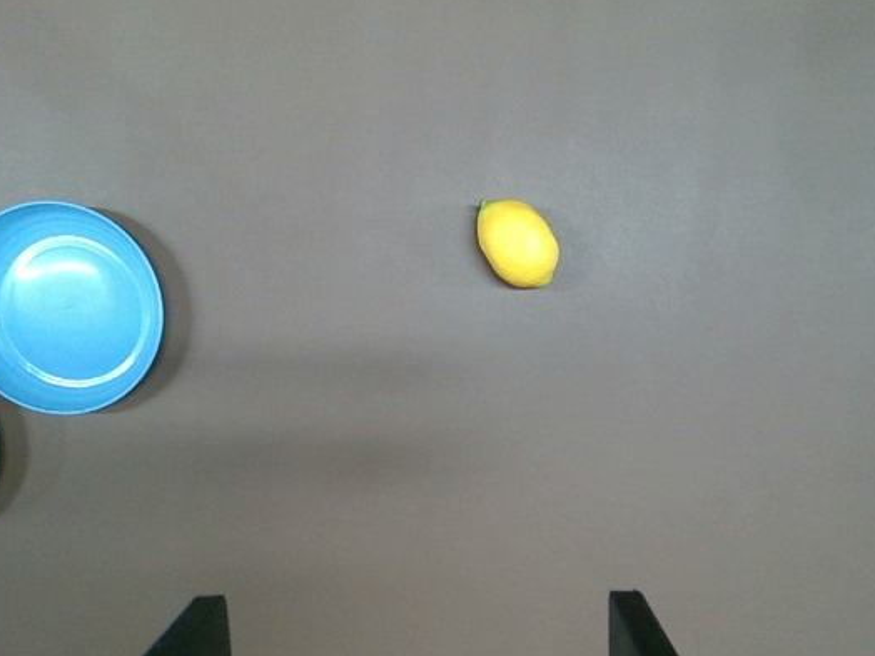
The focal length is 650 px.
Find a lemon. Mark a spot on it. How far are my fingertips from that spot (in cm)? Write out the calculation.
Where the fingertips would meet: pixel (420, 601), depth ≈ 16.4 cm
Lemon: pixel (516, 239), depth ≈ 54.8 cm
Forward = object depth − fingertip depth = 54.8 − 16.4 = 38.4 cm
Right of the fingertips ≈ 5.6 cm
Down from the fingertips ≈ -16.7 cm
Total distance = √(forward² + right² + down²) = √(38.4² + 5.6² + (-16.7)²) = 42.2 cm
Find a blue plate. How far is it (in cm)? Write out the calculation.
Pixel: (55, 296)
Edges: (55, 202), (55, 413)
Apparent size = 413 − 202 = 211 px
Real size ≈ 19.5 cm
Distance from the camera = focal length × real size / apparent size = 650 × 19.5 / 211 = 60.1 cm
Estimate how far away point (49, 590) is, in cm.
65.1
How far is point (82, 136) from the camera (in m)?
0.60
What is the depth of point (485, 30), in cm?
58.3
